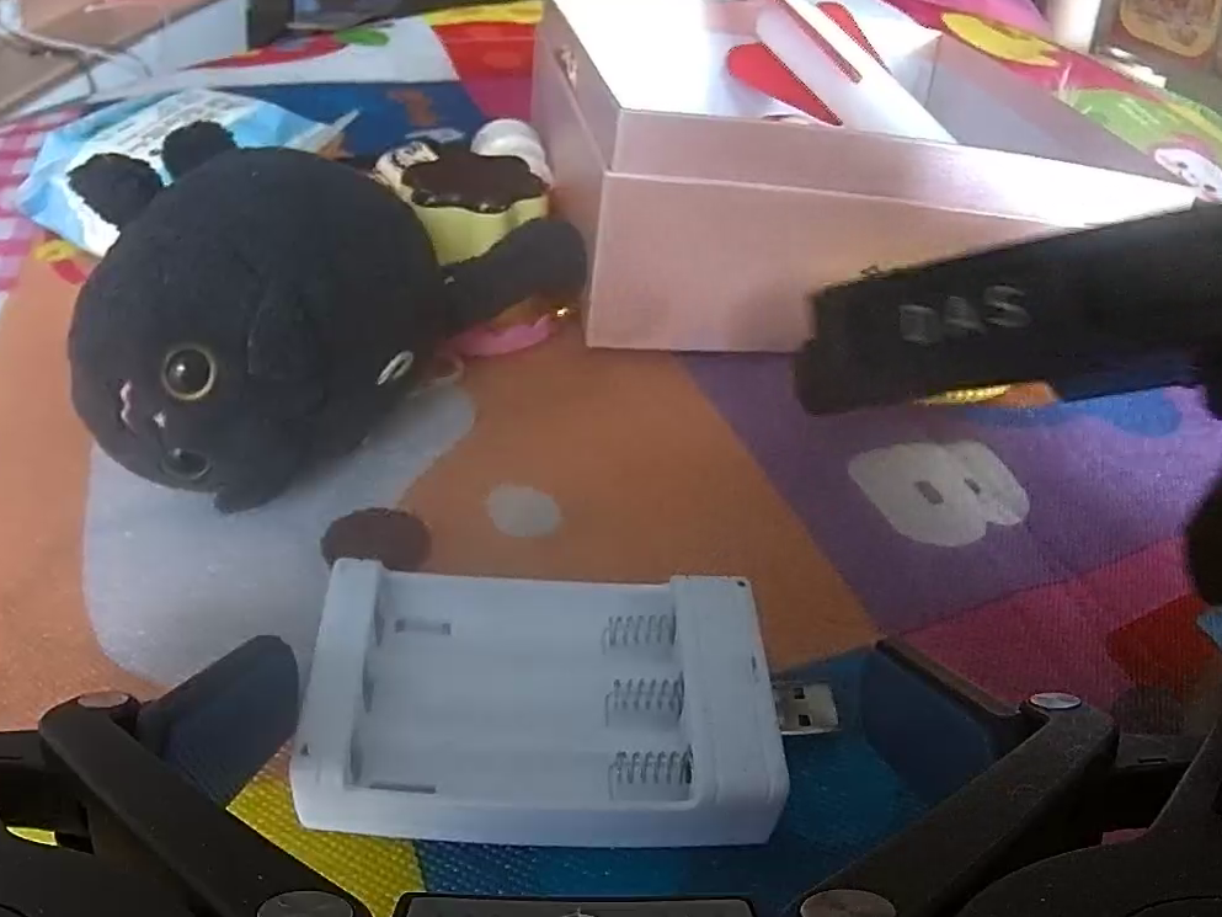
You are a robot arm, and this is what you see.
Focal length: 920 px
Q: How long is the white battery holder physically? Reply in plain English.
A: In real life, the white battery holder is about 7 centimetres long.
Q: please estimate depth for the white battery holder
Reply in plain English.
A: The camera is separated from the white battery holder by 13 centimetres.
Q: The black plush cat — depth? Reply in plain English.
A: The black plush cat sits 16 centimetres from the camera.
